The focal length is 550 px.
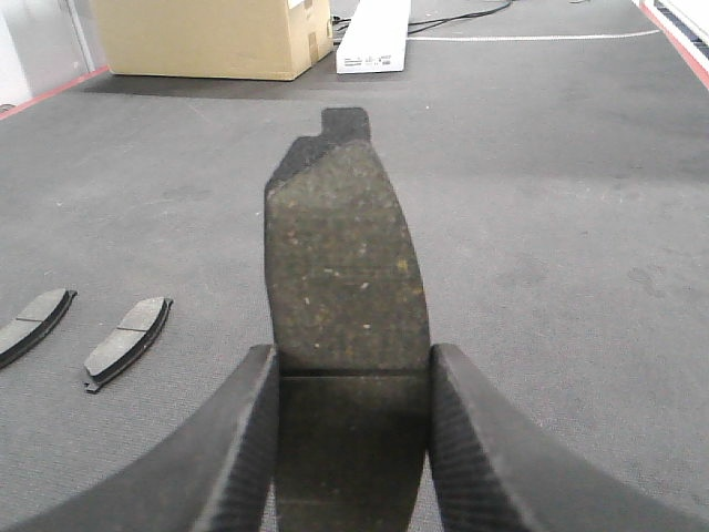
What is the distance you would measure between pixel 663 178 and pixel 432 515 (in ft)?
1.758

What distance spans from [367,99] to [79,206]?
1.740 feet

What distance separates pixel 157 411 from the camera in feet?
1.408

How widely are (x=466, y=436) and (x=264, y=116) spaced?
3.074 feet

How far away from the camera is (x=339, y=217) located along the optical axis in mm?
120

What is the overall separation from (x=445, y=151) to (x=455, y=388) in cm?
72.4

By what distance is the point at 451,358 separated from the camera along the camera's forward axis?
0.117m

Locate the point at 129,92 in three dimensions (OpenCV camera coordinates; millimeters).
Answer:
(-467, -326, 1156)

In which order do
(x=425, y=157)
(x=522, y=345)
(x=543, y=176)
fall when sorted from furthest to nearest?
(x=425, y=157) > (x=543, y=176) > (x=522, y=345)

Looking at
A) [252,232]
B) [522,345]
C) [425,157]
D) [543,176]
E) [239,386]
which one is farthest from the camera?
[425,157]

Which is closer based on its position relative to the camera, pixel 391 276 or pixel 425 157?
pixel 391 276

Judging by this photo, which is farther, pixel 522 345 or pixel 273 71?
pixel 273 71

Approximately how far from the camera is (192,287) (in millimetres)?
560

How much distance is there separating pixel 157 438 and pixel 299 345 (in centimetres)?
33.9

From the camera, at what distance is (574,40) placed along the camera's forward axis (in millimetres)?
1250

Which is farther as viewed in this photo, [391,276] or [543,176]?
[543,176]

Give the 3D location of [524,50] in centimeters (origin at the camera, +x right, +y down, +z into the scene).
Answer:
(37.9, -43.5, 121.2)

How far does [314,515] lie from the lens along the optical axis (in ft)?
0.414

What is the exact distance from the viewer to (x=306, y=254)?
12.0cm

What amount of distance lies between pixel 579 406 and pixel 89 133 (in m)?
0.898

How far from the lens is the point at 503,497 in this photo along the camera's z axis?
0.230 feet

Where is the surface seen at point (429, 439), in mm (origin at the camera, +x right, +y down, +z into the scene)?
(17, 42, 121)

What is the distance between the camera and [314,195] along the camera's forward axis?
0.119m
